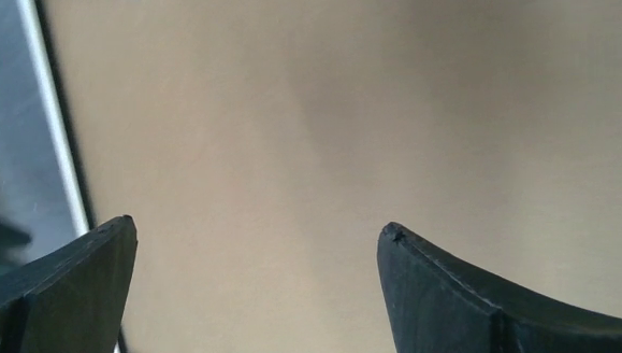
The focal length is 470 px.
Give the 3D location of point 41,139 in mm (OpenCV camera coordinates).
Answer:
(-232, -32, 377)

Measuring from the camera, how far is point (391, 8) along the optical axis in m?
0.20

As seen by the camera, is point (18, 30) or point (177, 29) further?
point (18, 30)

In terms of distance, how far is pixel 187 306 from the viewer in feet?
1.14

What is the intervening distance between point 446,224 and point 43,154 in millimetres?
339

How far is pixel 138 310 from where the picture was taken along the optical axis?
1.268 ft

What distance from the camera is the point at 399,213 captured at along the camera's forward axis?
234 millimetres

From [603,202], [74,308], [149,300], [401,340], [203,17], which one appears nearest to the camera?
[74,308]

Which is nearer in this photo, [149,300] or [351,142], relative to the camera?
[351,142]

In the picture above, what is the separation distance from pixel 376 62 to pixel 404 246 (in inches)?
4.48

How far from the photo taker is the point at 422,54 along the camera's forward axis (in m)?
0.20

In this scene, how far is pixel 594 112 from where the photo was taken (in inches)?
7.13

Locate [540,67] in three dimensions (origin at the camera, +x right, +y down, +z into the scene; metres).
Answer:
(0.086, -0.041, 0.184)

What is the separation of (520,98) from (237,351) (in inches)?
9.88

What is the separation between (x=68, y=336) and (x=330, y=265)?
7.21 inches

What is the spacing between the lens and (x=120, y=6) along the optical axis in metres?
0.28

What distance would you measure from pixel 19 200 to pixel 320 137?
0.35 meters

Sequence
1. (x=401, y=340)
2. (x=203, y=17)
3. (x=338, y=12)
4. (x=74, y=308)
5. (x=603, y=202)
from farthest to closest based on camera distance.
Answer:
(x=203, y=17) > (x=338, y=12) > (x=603, y=202) > (x=401, y=340) > (x=74, y=308)

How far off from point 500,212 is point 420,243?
0.335 feet

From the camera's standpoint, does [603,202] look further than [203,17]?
No

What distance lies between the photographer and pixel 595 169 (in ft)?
0.61

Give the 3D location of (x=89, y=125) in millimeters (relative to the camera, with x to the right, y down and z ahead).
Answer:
(-168, -39, 336)

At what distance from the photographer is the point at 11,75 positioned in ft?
1.21
